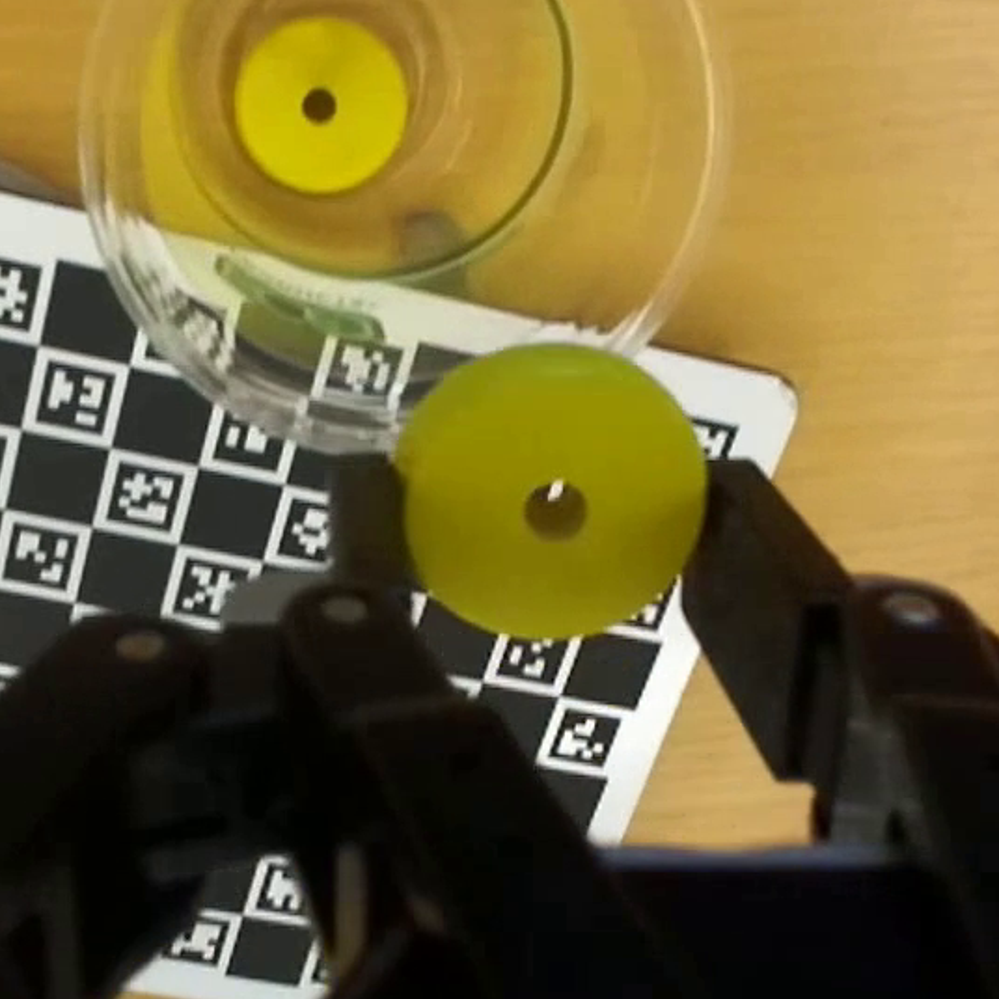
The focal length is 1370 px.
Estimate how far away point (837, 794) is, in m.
0.12
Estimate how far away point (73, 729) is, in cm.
10.7
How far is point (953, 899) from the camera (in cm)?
8.3
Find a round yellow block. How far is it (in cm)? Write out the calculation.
Position in the image: (539, 558)
Endpoints: (535, 346), (573, 634)
Size in the image = sqrt((573 - 535)**2 + (634 - 346)**2) = 290 px
Physical size ~ 3.5 cm
Distance = focal length * physical size / size in the image = 1370 * 3.5 / 290 = 16.5 cm
